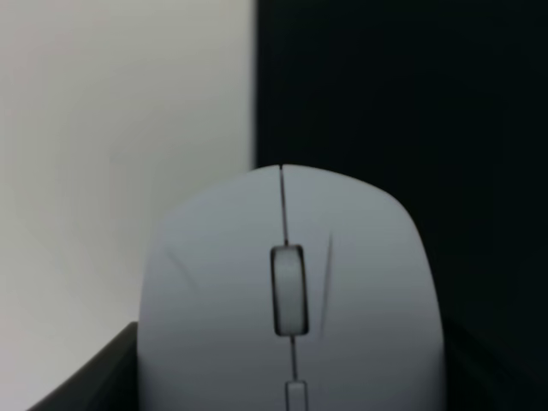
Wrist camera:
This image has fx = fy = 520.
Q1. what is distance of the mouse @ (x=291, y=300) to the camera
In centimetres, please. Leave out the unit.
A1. 9.3

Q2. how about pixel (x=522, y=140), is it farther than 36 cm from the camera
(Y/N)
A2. N

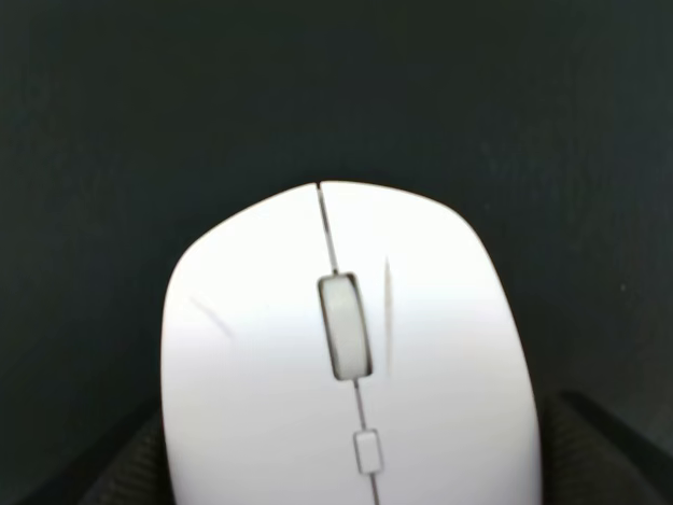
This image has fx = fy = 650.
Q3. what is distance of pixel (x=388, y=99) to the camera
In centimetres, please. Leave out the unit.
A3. 10.6

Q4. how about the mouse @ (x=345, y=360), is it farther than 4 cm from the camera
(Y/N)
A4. Y

